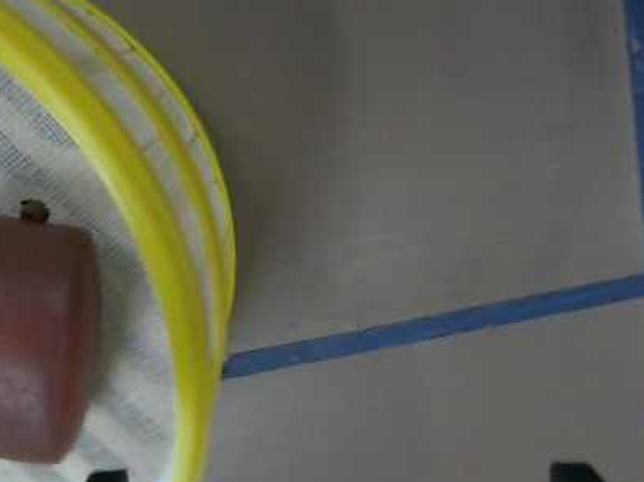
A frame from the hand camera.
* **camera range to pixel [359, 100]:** 27.9 centimetres
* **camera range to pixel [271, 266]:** 29.4 centimetres
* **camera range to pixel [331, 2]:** 26.9 centimetres
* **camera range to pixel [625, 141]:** 28.9 centimetres
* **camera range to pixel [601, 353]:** 31.4 centimetres
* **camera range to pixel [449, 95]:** 28.1 centimetres
